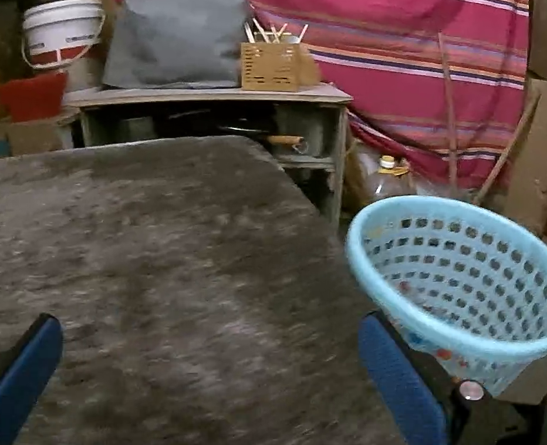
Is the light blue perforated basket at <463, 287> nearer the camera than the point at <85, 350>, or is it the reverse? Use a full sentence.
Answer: Of the point at <85, 350> and the light blue perforated basket at <463, 287>, the one nearer the lens is the point at <85, 350>.
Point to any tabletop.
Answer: <120, 252>
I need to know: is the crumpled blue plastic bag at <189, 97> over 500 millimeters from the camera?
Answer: There isn't a crumpled blue plastic bag in this view.
